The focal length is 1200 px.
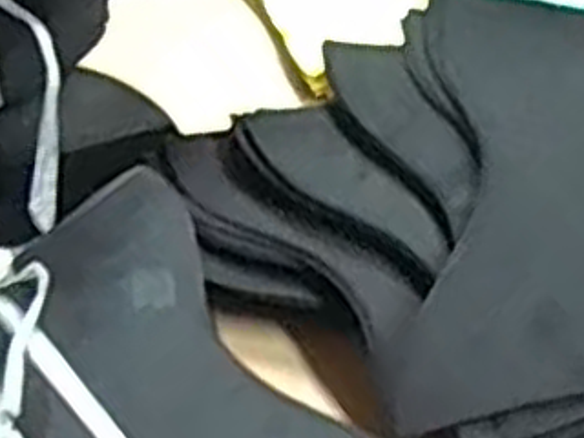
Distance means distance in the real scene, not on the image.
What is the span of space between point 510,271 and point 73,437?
0.19 meters

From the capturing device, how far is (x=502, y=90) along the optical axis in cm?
58.1

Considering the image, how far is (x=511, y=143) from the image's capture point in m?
0.56

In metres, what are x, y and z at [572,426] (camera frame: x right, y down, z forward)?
(0.111, 0.083, 0.473)

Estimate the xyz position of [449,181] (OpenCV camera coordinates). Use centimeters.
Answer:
(7.4, -1.8, 56.1)

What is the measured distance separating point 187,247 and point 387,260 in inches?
3.60

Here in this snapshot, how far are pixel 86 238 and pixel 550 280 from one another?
210mm

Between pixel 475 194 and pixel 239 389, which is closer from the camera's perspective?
pixel 239 389

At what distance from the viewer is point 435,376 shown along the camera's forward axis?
19.13 inches

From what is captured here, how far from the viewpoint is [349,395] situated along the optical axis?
1.893 feet

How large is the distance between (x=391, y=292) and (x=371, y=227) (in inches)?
1.33

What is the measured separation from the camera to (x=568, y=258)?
0.52 m

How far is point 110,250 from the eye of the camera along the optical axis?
548mm

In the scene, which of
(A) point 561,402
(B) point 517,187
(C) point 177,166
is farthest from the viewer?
(C) point 177,166

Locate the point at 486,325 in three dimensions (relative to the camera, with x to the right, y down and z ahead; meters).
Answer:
(0.081, 0.045, 0.498)

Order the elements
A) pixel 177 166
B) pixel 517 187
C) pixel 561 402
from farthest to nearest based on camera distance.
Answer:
pixel 177 166, pixel 517 187, pixel 561 402

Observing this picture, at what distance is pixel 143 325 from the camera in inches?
20.36

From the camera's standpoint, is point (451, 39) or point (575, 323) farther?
point (451, 39)

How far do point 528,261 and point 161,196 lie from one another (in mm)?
179

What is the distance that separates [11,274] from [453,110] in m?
0.22

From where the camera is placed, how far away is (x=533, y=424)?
1.557 ft

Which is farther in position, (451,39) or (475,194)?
(451,39)

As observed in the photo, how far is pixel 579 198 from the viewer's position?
21.00 inches
